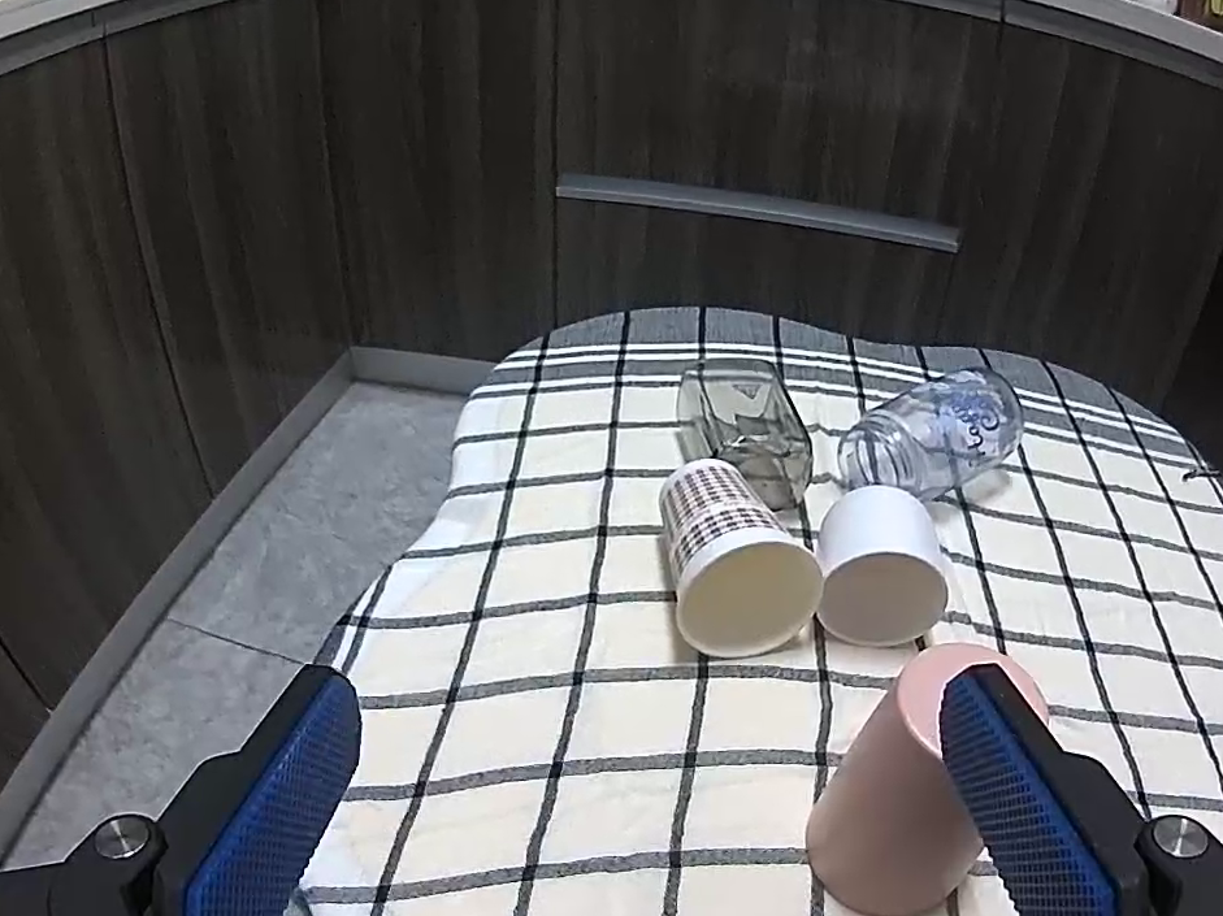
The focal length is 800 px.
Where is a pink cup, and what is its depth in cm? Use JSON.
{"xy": [893, 838], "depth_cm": 25.5}
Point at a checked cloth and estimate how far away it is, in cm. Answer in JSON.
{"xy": [562, 880], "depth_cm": 29.3}
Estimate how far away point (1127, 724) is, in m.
0.359
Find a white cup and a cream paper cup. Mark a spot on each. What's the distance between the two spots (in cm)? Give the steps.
White cup: at (879, 551), depth ~ 37.0 cm
Cream paper cup: at (749, 586), depth ~ 37.3 cm
Gap across the image ~ 6.5 cm
Depth gap = 37.3 - 37.0 = 0.3 cm
Straight-line distance = sqrt(gap across the image**2 + depth gap**2) = sqrt(6.5**2 + 0.3**2) = 6.5 cm
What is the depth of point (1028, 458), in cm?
54.6
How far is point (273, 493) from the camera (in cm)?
119.3
